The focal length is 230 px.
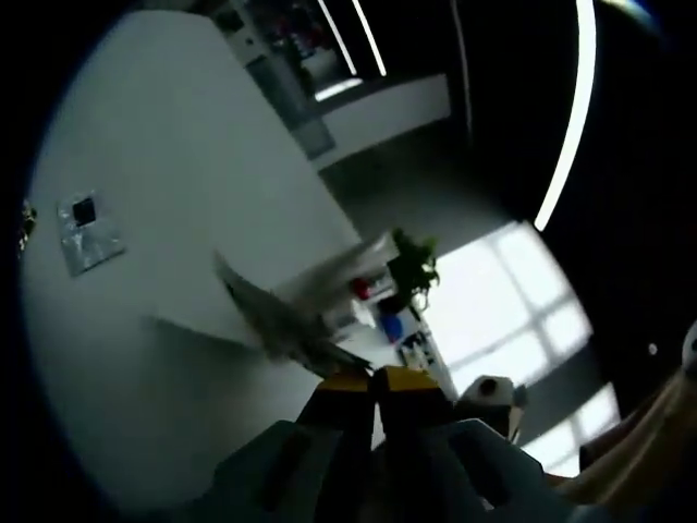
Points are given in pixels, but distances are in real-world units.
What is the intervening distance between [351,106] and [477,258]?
2.204 meters

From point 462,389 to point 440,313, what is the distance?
2.722 ft

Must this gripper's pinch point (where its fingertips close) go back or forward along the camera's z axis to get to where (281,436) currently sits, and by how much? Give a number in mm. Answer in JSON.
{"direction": "back", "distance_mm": 73}

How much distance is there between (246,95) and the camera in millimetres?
501

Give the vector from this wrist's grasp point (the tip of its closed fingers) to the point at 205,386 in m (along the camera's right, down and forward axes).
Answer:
(-0.134, 0.047, 0.011)

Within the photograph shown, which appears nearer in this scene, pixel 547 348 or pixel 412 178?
pixel 547 348

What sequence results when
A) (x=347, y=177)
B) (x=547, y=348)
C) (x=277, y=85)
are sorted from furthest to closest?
1. (x=347, y=177)
2. (x=547, y=348)
3. (x=277, y=85)

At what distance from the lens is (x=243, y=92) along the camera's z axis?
48.2 cm

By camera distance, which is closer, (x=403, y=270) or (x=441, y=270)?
(x=403, y=270)

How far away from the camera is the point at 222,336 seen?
185 mm

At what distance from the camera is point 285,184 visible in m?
0.576

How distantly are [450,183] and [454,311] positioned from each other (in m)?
1.646

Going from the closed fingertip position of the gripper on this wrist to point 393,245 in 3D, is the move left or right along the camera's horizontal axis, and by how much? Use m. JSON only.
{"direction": "right", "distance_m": 0.027}

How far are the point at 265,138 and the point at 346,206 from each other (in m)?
2.581

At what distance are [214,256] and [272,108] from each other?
906mm

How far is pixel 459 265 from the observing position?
2.398 meters

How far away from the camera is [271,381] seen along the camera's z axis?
220mm

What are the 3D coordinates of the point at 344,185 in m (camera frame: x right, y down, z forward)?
(-0.383, -1.208, 3.238)

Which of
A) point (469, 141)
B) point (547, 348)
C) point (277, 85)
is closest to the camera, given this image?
point (277, 85)

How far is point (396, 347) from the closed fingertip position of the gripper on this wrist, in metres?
0.951

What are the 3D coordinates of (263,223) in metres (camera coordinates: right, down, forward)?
(-0.188, -0.077, 0.367)

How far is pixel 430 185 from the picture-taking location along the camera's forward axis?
9.313 ft

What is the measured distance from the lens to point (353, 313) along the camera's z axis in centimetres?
23.2

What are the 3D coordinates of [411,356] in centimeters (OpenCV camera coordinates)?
(20.3, 44.5, 109.3)

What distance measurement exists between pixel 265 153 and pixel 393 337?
817 mm

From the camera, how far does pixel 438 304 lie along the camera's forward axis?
232.0 centimetres
